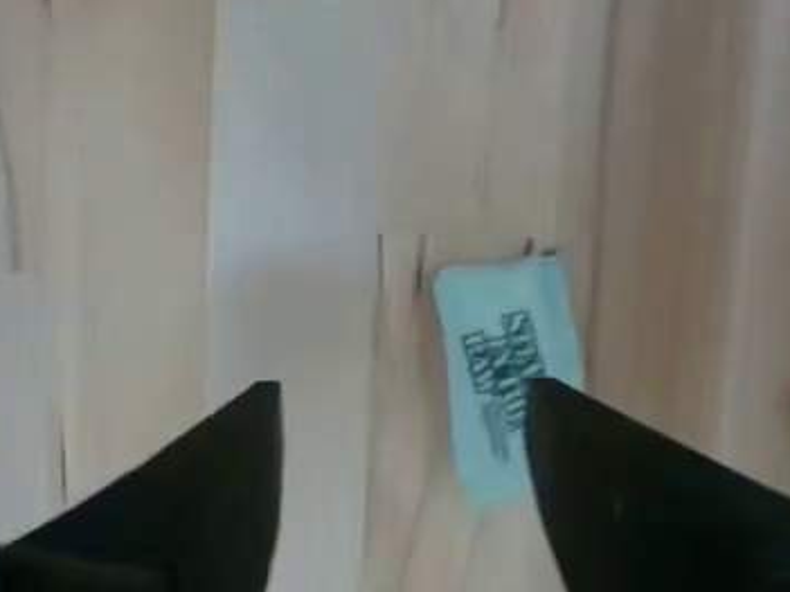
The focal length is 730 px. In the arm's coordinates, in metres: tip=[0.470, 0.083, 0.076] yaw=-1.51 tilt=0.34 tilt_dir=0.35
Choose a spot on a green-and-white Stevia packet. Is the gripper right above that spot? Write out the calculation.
Green-and-white Stevia packet: at (507, 397)
Going straight down, the gripper lands at: (417, 356)
Gap right in the image ~ 0.022 m
Gap up in the image ~ -0.010 m
Image right, in the arm's axes = (cos(yaw), sin(yaw)) = (cos(-1.51), sin(-1.51)) = (0.061, -0.998)
Image up, in the arm's axes = (-sin(yaw), cos(yaw)) = (0.998, 0.061)
Move = gap right * image right + gap up * image up = 0.022 * (0.061, -0.998) + (-0.010) * (0.998, 0.061) = (-0.009, -0.023) m
Target = tip + move = (0.470, 0.083) + (-0.009, -0.023) = (0.461, 0.060) m
Length of the move = sqrt((-0.009)**2 + (-0.023)**2) = 0.025 m
Lined up (within 0.02 m)? 0.025 >= 0.02, so no
